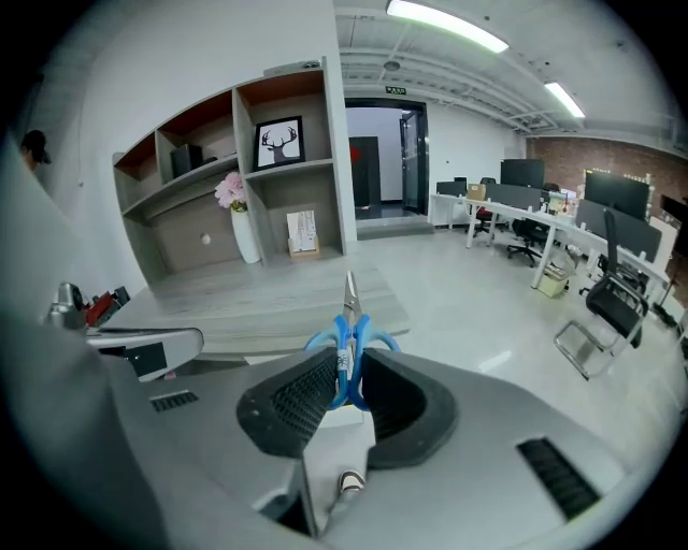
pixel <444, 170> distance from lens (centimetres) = 281.6
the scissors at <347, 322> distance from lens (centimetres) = 13.7
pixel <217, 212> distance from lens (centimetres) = 49.9
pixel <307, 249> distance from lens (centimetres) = 53.1
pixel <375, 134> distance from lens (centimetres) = 287.7
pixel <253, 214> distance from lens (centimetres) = 40.8
